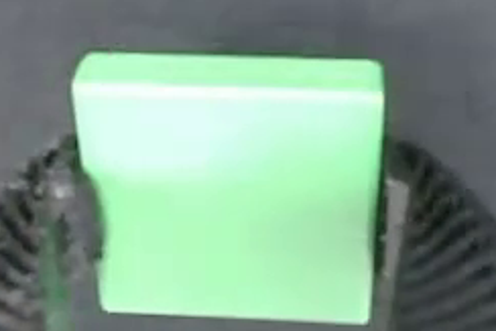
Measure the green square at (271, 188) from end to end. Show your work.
Physical size ≈ 3.8 cm
Edges: (93, 183), (379, 192)
Size in the image = √((379 - 93)² + (192 - 183)²) = 286 px
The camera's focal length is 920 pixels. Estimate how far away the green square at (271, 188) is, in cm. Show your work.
Distance from the camera = focal length · physical size / size in the image = 920 · 3.8 / 286 = 12.2 cm
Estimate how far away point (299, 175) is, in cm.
11.9
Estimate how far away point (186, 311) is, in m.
0.13
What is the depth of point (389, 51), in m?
0.14
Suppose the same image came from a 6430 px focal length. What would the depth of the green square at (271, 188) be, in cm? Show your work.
Distance from the camera = focal length · physical size / size in the image = 6430 · 3.8 / 286 = 85.4 cm
